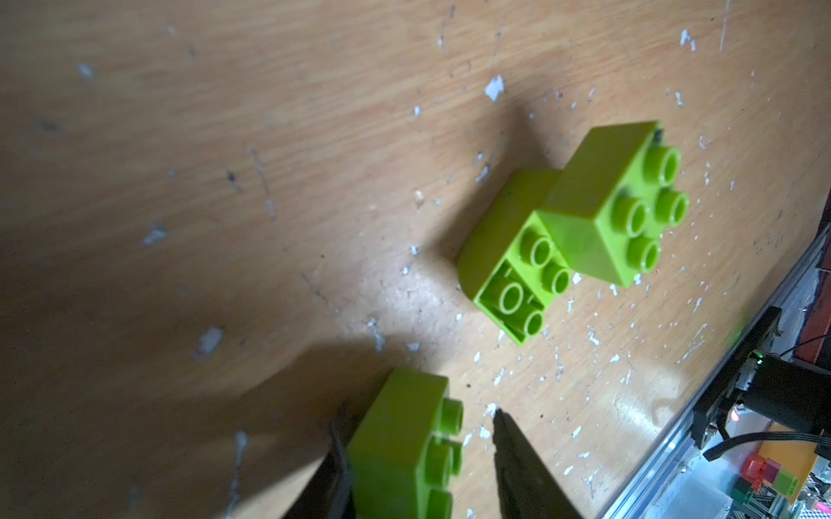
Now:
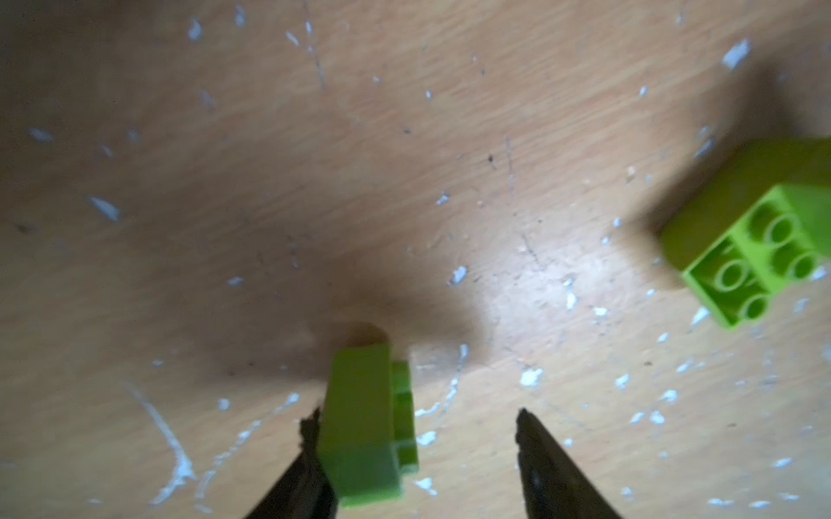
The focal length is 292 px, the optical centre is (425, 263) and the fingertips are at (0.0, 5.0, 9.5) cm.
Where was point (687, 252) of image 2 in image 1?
[476, 278]
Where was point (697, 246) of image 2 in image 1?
[483, 272]
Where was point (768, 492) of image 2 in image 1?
[572, 458]
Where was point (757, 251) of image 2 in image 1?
[528, 271]
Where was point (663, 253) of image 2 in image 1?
[459, 280]
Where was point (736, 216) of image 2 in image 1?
[509, 241]
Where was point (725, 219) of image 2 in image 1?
[502, 244]
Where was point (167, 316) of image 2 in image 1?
out of view
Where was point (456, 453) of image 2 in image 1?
out of view
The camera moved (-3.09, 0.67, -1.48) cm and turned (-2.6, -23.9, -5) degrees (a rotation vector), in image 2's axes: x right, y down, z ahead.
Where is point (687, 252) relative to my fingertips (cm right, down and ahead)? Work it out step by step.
In image 1: (476, 278)
Lens distortion: small
With the camera's turn undone = (476, 278) rotated by (2.6, 23.9, 5) degrees = (619, 277)
Disparity in x = 619 - 687 = -68 px
Pixels from centre = 619 - 425 = 194 px
Depth = (focal length * move right - pixels from centre * move ahead) / disparity = (292 * (-3.09) - 194 * (-1.48)) / (-68) = (-902.28 - (-287.12)) / (-68) = -615.16 / (-68) = 9.0 cm
Right of the camera = (x - centre x) * depth / focal length = (687 - 425) * 9.0 / 292 = 8.1 cm
Down from the camera = (y - centre y) * depth / focal length = (252 - 263) * 9.0 / 292 = -0.3 cm
Offset = (right, down, depth) - fingertips = (8.1, -0.3, 9.0) - (0.0, 5.0, 9.5) = (8.1, -5.3, -0.5) cm
Between the fingers? no
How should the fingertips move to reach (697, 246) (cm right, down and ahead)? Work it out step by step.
In image 1: (483, 272)
Lens distortion: small
With the camera's turn undone = (483, 272) rotated by (2.6, 23.9, 5) degrees = (630, 271)
Disparity in x = 630 - 697 = -67 px
Pixels from centre = 630 - 425 = 205 px
Depth = (focal length * move right - pixels from centre * move ahead) / disparity = (292 * (-3.09) - 205 * (-1.48)) / (-67) = (-902.28 - (-303.4)) / (-67) = -598.88 / (-67) = 8.9 cm
Right of the camera = (x - centre x) * depth / focal length = (697 - 425) * 8.9 / 292 = 8.3 cm
Down from the camera = (y - centre y) * depth / focal length = (246 - 263) * 8.9 / 292 = -0.5 cm
Offset = (right, down, depth) - fingertips = (8.3, -0.5, 8.9) - (0.0, 5.0, 9.5) = (8.3, -5.5, -0.6) cm
Between the fingers? no
